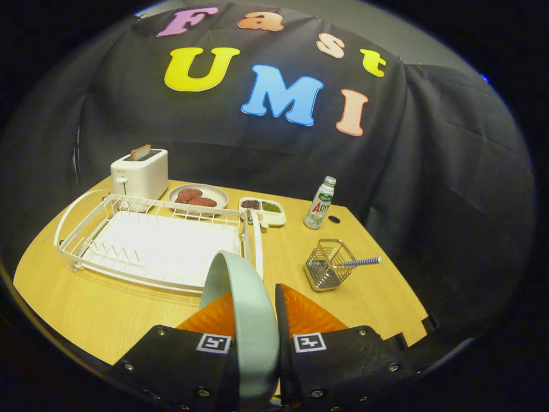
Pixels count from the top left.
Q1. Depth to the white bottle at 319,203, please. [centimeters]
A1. 58.6 cm

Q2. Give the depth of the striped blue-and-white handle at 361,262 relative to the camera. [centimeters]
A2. 31.7 cm

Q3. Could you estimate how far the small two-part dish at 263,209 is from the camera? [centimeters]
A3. 65.5 cm

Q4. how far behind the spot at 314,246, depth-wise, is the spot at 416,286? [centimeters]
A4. 11.8 cm

